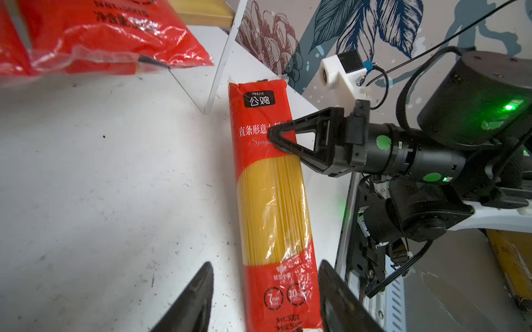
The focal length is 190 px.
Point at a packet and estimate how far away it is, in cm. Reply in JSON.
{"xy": [273, 201], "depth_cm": 21.4}
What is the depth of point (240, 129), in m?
0.24
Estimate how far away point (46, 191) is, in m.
0.20
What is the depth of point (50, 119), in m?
0.23
